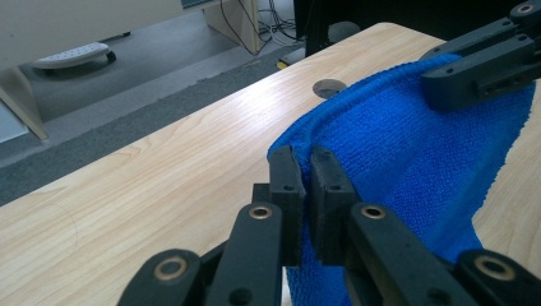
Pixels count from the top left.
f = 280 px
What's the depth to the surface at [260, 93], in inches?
About 15.2 in.
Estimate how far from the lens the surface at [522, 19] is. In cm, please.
About 12.3 cm.
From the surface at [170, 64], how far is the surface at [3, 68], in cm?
About 72.9 cm.
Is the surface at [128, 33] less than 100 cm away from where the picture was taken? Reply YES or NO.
NO.
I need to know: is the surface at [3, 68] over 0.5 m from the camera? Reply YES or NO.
YES.
